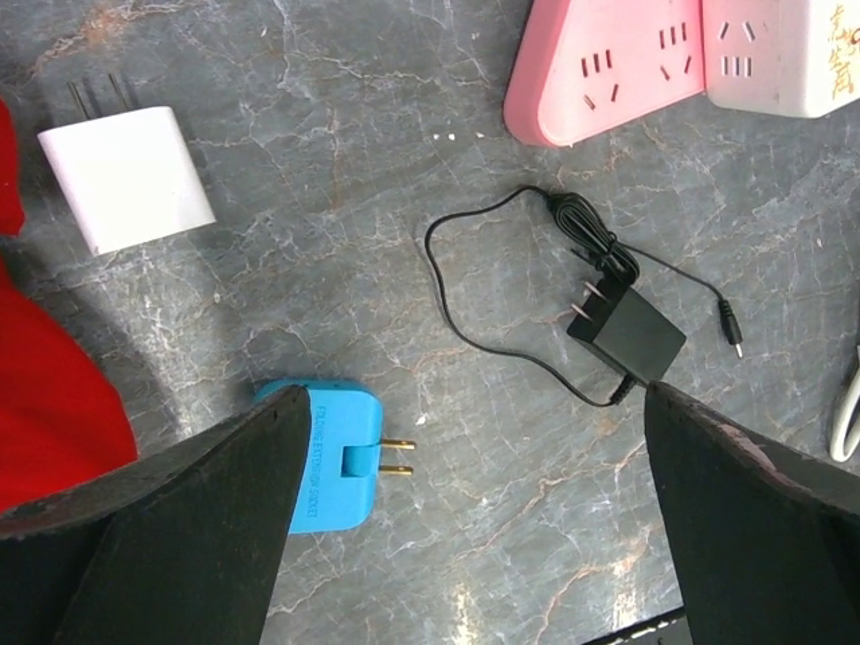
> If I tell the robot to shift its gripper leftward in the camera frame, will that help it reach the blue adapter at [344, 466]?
Yes.
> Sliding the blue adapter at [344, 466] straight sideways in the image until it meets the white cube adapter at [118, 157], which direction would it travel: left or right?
Left.
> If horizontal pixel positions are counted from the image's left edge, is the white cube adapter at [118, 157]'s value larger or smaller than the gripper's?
Smaller.
